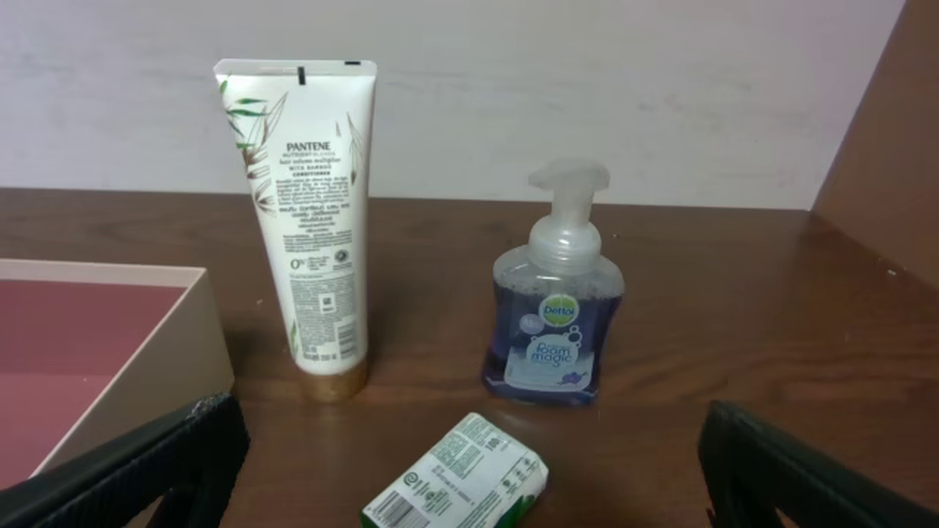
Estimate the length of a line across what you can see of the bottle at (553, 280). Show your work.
Actual span ~ 7.8 cm
Endpoints: (494, 275), (624, 288)
Span in pixels = sqrt((624 - 494)**2 + (288 - 275)**2) = 131 px
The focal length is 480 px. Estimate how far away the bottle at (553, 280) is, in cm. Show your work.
Distance from the camera = focal length * actual span / span in pixels = 480 * 7.8 / 131 = 28.6 cm
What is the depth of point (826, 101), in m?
0.58
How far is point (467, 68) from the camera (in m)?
0.53
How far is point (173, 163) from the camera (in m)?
0.56
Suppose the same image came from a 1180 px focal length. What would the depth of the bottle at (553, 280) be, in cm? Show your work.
Distance from the camera = focal length * actual span / span in pixels = 1180 * 7.8 / 131 = 70.3 cm
